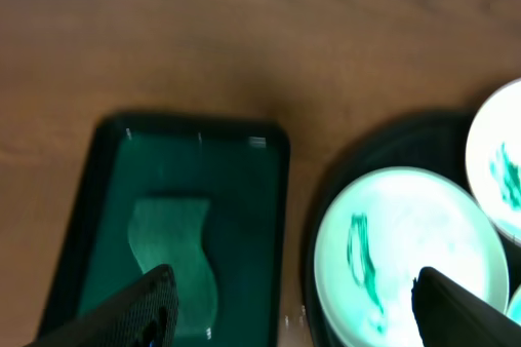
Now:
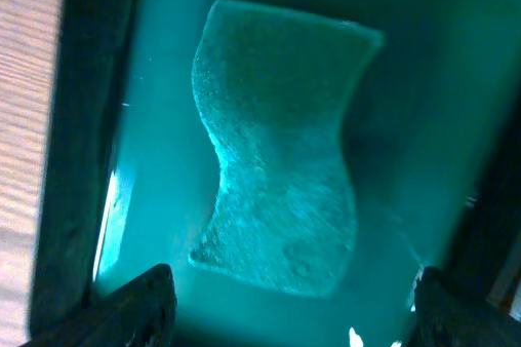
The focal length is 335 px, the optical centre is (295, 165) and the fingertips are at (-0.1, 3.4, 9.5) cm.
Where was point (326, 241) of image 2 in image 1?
[200, 297]
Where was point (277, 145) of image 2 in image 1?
[170, 253]
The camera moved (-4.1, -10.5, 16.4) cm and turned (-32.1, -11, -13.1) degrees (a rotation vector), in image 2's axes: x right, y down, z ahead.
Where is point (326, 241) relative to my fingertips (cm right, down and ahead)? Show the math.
Same point in image 1: (200, 297)
Lens distortion: small
With the camera's turn undone = (200, 297) rotated by (32.1, 11, 13.1) degrees = (266, 86)
Disparity in y = 86 − 241 = -155 px
Pixels from centre = 86 − 165 = -79 px
Depth = (focal length × move down − pixels from centre × move ahead) / disparity = (335 × (-10.5) − (-79) × 16.4) / (-155) = (-3517.5 − (-1295.6)) / (-155) = -2221.9 / (-155) = 14.3 cm
Right of the camera = (x − centre x) × depth / focal length = (326 − 295) × 14.3 / 335 = 1.3 cm
Down from the camera = (y − centre y) × depth / focal length = (241 − 165) × 14.3 / 335 = 3.2 cm
Offset = (right, down, depth) − fingertips = (1.3, 3.2, 14.3) − (-0.1, 3.4, 9.5) = (1.4, -0.2, 4.8) cm
Would closing now pinch that exact spot? no
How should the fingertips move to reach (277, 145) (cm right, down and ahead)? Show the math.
Same point in image 1: (170, 253)
Lens distortion: small
With the camera's turn undone = (170, 253) rotated by (32.1, 11, 13.1) degrees = (243, 38)
Disparity in y = 38 − 145 = -107 px
Pixels from centre = 38 − 165 = -127 px
Depth = (focal length × move down − pixels from centre × move ahead) / disparity = (335 × (-10.5) − (-127) × 16.4) / (-107) = (-3517.5 − (-2082.8)) / (-107) = -1434.7 / (-107) = 13.4 cm
Right of the camera = (x − centre x) × depth / focal length = (277 − 295) × 13.4 / 335 = -0.7 cm
Down from the camera = (y − centre y) × depth / focal length = (145 − 165) × 13.4 / 335 = -0.8 cm
Offset = (right, down, depth) − fingertips = (-0.7, -0.8, 13.4) − (-0.1, 3.4, 9.5) = (-0.6, -4.2, 3.9) cm
Would closing now pinch that exact spot? no
